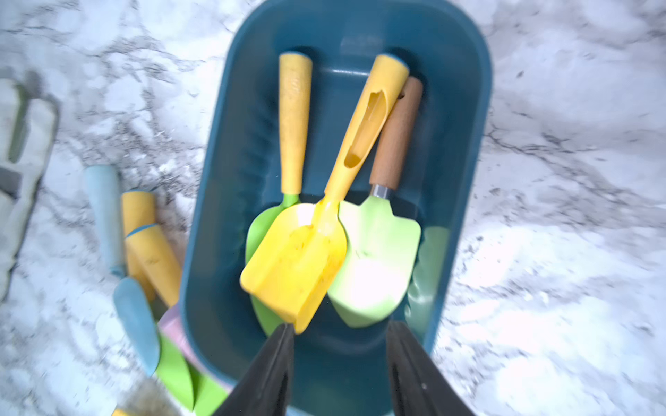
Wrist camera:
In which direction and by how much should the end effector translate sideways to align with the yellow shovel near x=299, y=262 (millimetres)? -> left by 30
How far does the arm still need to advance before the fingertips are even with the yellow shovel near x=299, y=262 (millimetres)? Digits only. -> 88
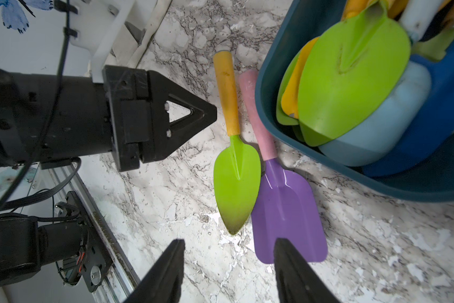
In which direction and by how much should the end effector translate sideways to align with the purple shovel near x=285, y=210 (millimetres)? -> right by 67
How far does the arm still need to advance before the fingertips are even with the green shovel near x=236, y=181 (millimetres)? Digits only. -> 127
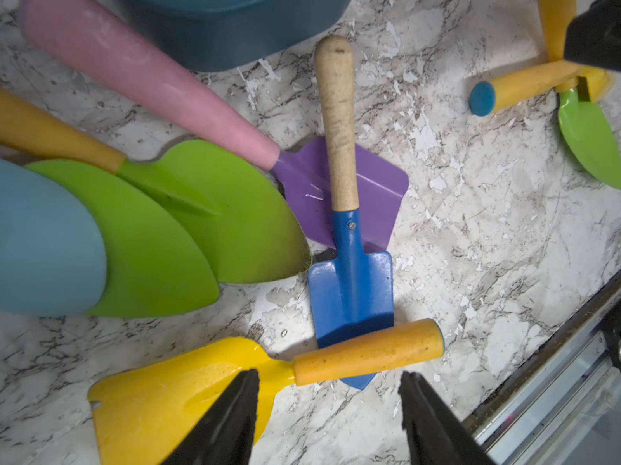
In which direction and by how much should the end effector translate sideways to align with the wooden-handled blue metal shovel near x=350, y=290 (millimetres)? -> right by 15
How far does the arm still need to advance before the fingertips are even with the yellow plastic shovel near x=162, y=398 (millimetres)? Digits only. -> 29
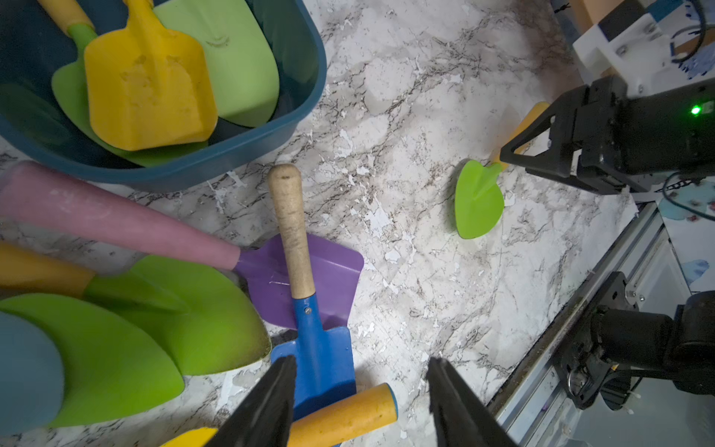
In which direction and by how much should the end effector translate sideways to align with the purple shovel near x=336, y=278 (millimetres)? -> left by 21
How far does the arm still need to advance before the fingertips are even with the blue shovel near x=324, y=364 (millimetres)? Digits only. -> 67
